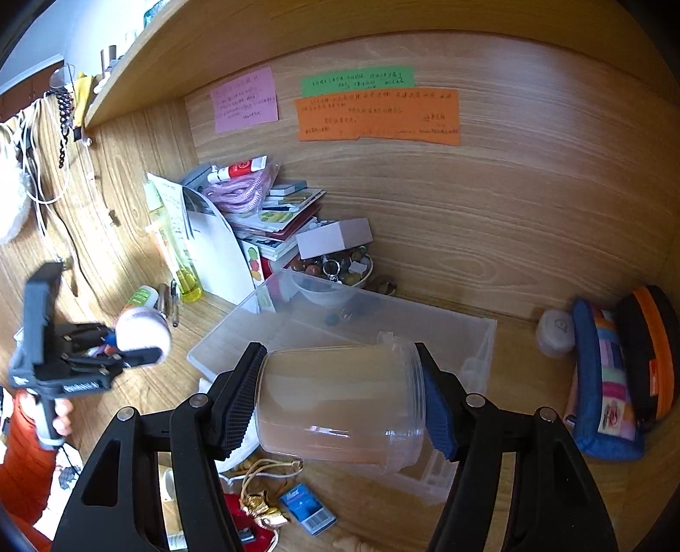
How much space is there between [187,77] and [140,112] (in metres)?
0.167

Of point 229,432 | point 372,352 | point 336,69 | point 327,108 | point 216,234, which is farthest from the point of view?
point 216,234

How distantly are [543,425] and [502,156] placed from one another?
0.266 m

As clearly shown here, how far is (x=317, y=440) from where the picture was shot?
8.3 cm

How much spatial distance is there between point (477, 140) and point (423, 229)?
13.3 centimetres

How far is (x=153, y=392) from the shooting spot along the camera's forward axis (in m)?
0.260

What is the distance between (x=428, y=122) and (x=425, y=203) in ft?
0.324

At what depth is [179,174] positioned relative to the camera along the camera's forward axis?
414 millimetres

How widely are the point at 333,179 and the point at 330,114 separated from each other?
3.56 inches

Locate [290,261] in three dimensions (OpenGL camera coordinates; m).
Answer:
(-0.067, 0.020, -0.355)

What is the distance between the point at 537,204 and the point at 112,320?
2.160ft

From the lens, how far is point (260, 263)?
33.6cm

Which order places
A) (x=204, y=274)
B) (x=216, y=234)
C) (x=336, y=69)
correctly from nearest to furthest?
1. (x=336, y=69)
2. (x=216, y=234)
3. (x=204, y=274)

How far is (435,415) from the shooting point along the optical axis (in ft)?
0.248

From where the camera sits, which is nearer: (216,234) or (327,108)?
(327,108)

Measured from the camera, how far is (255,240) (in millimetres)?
338

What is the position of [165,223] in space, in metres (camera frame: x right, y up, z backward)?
(-0.262, 0.081, -0.333)

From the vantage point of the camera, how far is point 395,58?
0.688 feet

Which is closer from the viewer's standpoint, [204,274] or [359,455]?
[359,455]

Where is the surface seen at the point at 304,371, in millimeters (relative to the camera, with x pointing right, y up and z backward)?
(-14, -38, -99)

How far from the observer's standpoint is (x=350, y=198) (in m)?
0.348

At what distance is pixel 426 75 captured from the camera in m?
0.210

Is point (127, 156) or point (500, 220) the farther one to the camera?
point (127, 156)
